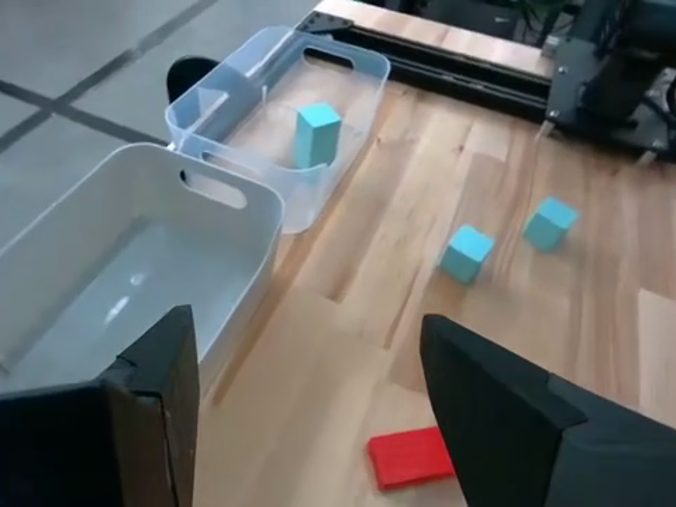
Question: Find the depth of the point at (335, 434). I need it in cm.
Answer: Around 29.2 cm.

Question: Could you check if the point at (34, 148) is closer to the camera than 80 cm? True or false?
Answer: False.

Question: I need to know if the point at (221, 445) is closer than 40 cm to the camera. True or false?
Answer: True.

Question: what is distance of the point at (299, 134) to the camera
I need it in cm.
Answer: Around 41.6 cm.

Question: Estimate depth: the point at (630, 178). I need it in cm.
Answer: Around 49.5 cm.

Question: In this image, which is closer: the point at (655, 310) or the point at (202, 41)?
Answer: The point at (655, 310).

